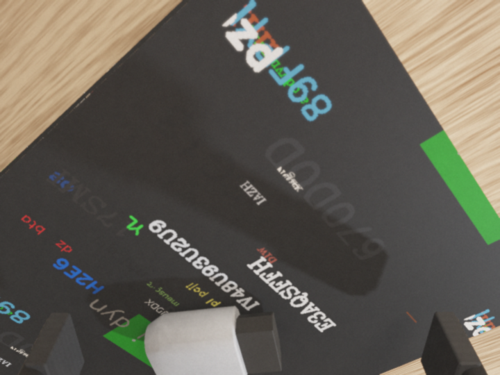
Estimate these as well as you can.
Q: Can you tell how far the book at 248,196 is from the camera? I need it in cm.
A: ~12.6 cm
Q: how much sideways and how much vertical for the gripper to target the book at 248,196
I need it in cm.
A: left by 0.1 cm, then up by 4.4 cm
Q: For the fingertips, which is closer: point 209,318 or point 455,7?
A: point 209,318
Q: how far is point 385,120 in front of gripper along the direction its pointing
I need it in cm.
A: ~1.1 cm
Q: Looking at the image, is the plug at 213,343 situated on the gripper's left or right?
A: left
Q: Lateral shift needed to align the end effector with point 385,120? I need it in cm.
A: right by 3.4 cm
